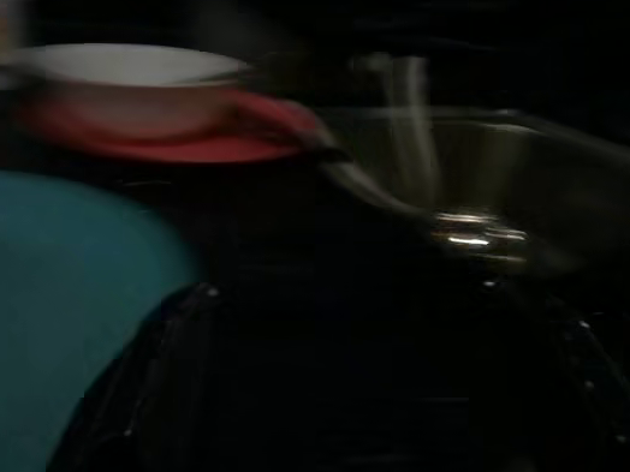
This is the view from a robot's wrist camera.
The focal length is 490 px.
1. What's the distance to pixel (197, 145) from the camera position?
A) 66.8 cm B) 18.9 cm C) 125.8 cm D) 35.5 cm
D) 35.5 cm
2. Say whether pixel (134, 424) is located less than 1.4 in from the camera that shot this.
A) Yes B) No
B) No
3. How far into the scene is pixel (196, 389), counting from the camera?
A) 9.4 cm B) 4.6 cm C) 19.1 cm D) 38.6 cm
A) 9.4 cm
